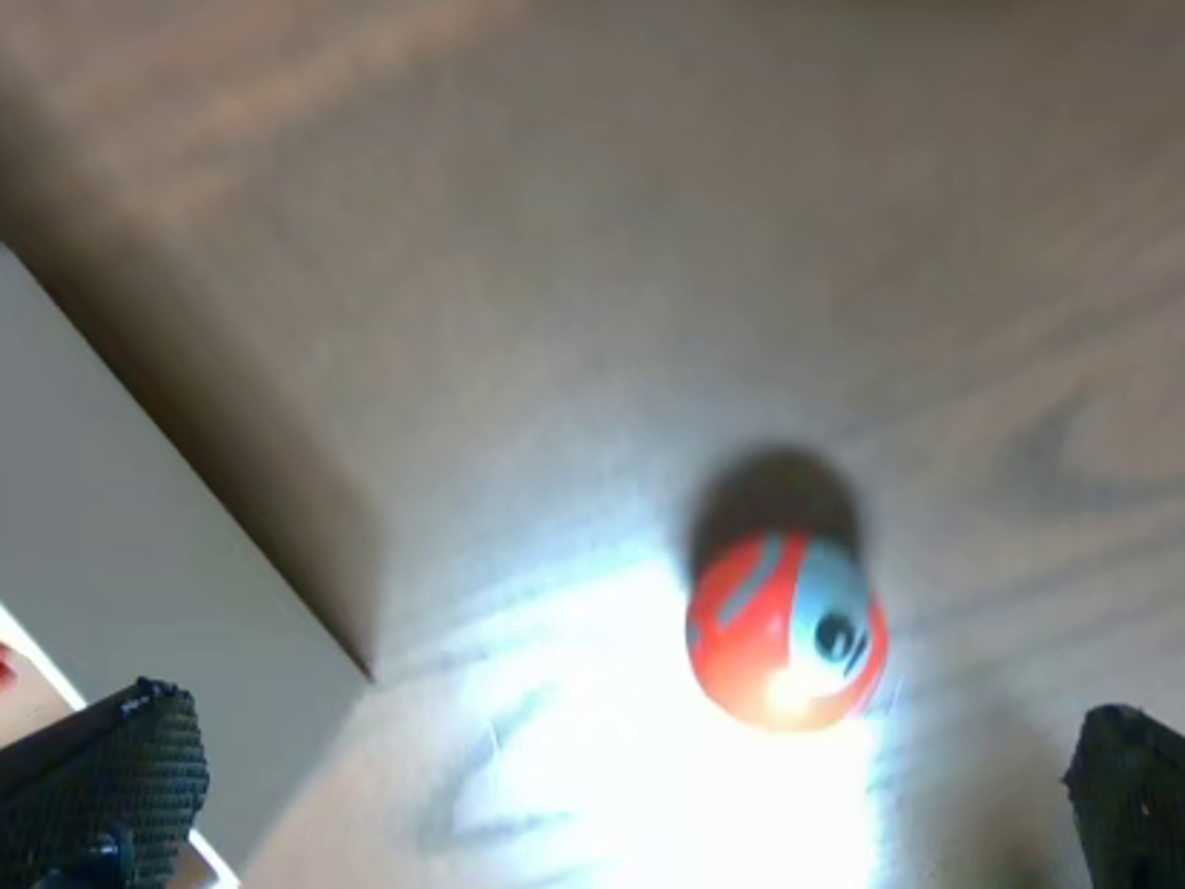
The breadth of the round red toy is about 0.055 m.
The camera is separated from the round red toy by 0.252 m.
